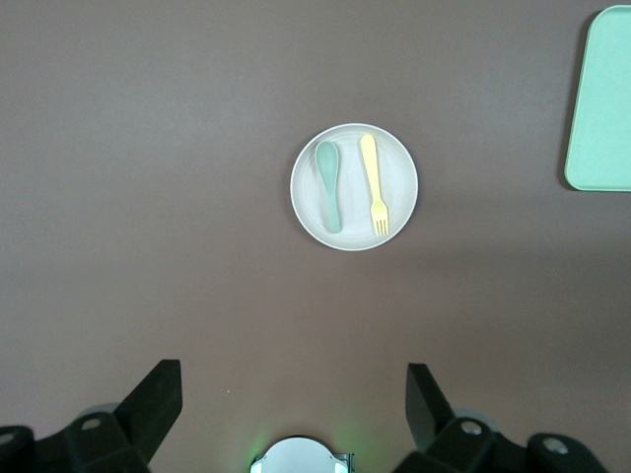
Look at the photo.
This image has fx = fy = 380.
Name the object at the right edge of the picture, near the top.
a mint green tray
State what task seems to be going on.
The gripper seems to be about to handle the tableware, perhaps to move the utensils or plate to the tray.
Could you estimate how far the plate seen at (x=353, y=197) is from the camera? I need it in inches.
Somewhere near 24.5 in.
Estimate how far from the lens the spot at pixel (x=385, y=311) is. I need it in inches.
Maybe 26.2 in.
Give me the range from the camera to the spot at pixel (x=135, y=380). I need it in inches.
Maybe 27.6 in.
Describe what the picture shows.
A white round plate holding a teal spoon and a yellow fork sits on a plain grey-brown surface, with part of a mint green tray at the right and black gripper parts at the bottom.
